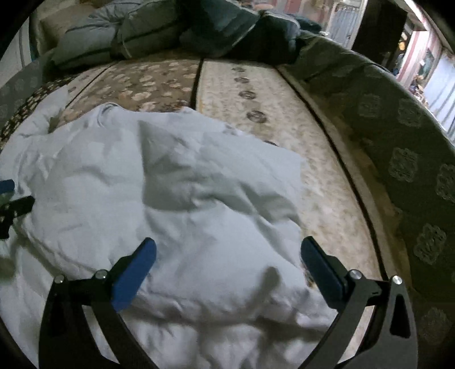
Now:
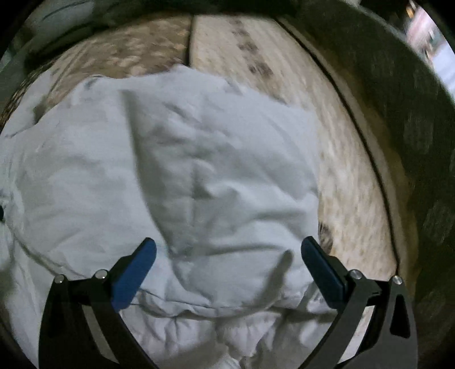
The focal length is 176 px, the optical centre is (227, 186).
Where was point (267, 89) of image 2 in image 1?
[261, 134]
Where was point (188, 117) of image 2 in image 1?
[190, 149]
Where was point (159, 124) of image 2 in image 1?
[166, 152]
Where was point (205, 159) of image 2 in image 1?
[201, 183]
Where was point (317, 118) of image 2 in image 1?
[306, 161]
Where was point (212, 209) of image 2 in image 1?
[203, 224]
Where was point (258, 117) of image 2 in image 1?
[248, 154]
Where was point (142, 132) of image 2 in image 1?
[150, 157]
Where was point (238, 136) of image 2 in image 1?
[230, 168]
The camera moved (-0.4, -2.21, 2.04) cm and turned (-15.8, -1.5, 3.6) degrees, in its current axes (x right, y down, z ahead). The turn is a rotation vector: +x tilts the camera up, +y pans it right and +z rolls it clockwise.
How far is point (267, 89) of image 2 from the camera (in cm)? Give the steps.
Match in image 1: (261, 134)
Lens distortion: too large to triangulate
Depth ≈ 26.4 cm
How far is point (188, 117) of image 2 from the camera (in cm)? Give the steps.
Match in image 1: (190, 149)
Lens distortion: too large to triangulate
Depth ≈ 12.7 cm
